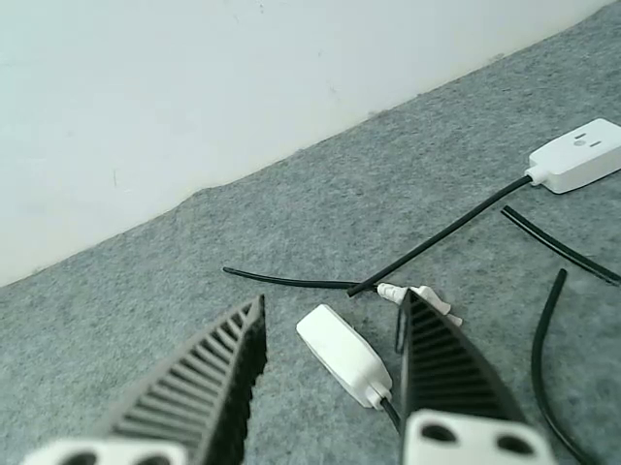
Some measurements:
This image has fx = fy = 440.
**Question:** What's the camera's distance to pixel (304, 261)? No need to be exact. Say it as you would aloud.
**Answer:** three hundred nine millimetres

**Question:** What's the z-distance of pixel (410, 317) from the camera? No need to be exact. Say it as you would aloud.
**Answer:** one hundred thirteen millimetres

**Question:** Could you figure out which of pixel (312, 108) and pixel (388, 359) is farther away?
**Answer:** pixel (312, 108)

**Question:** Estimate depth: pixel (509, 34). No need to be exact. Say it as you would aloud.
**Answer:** three hundred ninety-eight millimetres

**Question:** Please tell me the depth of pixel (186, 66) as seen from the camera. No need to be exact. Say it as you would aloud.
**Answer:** three hundred seventy-one millimetres

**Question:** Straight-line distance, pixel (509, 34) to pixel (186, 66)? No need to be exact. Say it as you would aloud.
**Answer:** two hundred eighty-nine millimetres

